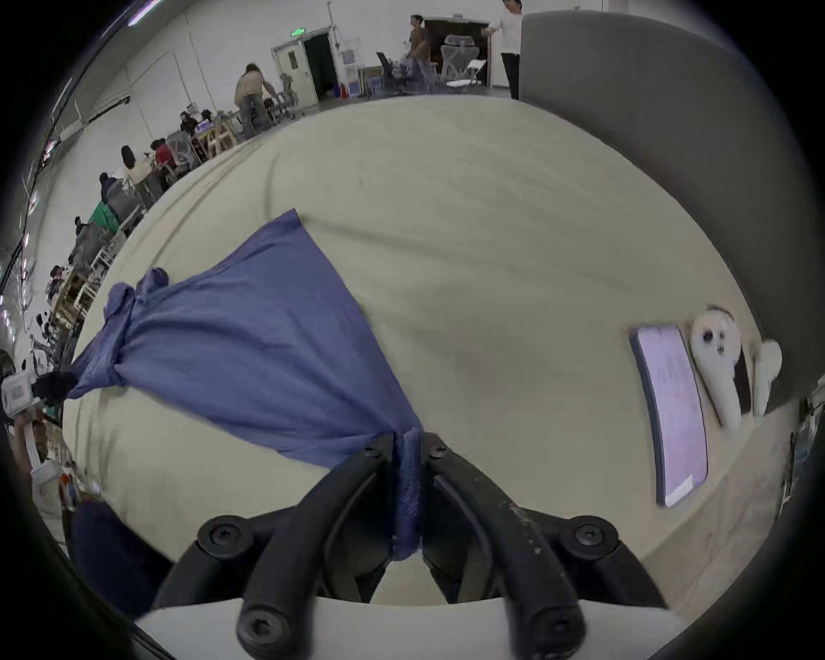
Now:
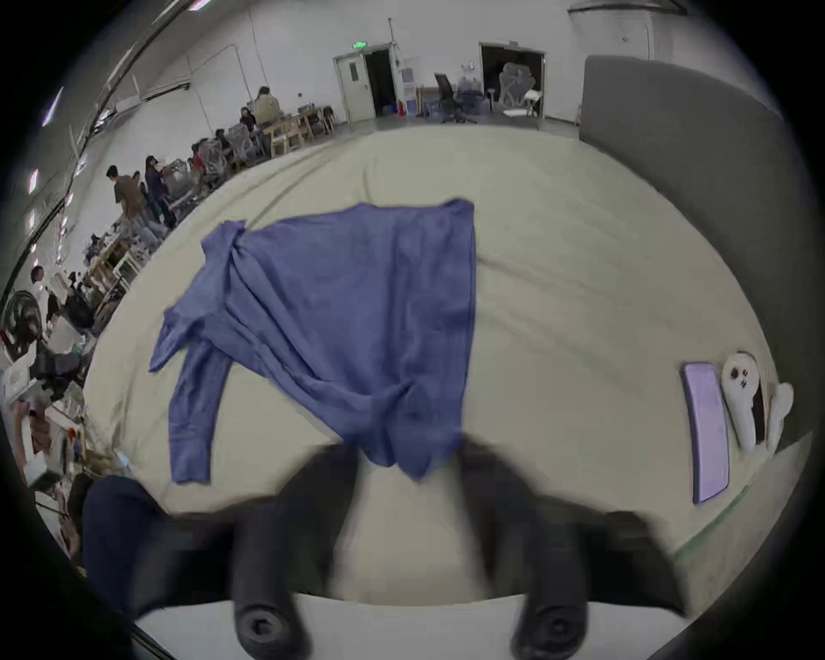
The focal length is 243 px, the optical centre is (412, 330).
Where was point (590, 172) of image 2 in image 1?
[519, 130]
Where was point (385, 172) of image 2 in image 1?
[292, 164]
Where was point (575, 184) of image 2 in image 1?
[495, 142]
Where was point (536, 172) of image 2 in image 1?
[452, 136]
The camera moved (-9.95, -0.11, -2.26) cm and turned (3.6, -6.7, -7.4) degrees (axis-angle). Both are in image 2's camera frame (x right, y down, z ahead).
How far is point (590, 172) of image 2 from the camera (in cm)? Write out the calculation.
In image 1: (519, 130)
Lens distortion: too large to triangulate
Depth by eye: about 43.4 cm
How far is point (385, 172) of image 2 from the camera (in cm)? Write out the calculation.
In image 1: (292, 164)
Lens distortion: too large to triangulate
Depth by eye: about 46.6 cm
